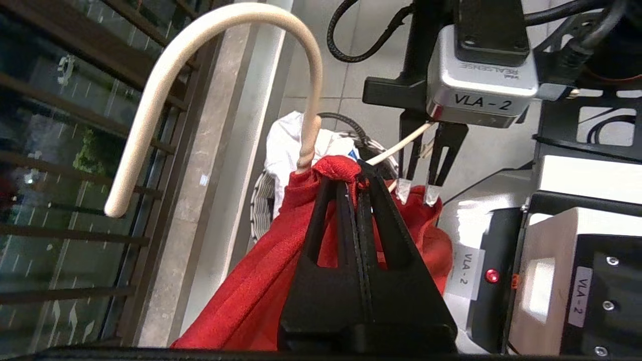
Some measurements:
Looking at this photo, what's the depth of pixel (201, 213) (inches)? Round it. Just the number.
36
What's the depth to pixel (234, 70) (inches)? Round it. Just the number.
39
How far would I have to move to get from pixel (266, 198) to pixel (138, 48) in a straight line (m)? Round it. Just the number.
0.50
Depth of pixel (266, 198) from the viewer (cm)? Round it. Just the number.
81
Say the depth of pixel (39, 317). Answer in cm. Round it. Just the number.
71
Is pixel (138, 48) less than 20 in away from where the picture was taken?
No.
